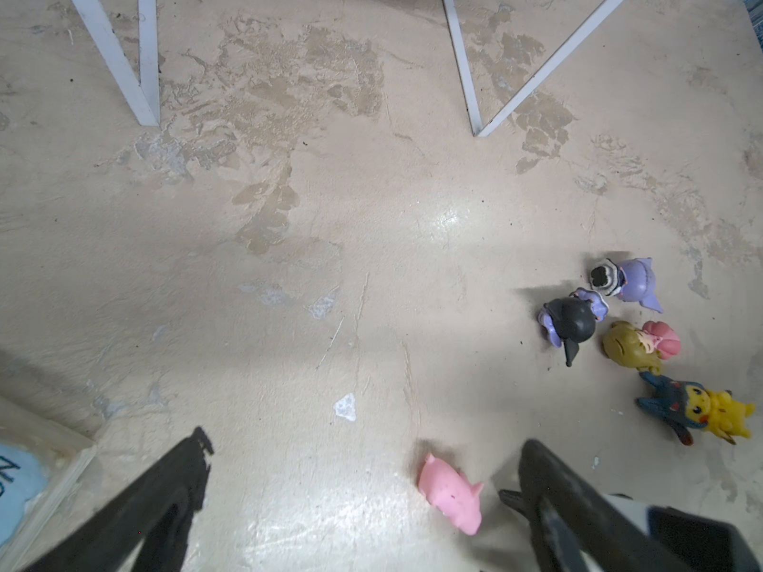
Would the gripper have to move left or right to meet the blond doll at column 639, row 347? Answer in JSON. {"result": "right"}
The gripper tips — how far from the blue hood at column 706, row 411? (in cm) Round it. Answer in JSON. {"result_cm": 35}
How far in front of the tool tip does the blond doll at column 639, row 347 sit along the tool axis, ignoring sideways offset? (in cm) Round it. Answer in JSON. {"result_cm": 15}
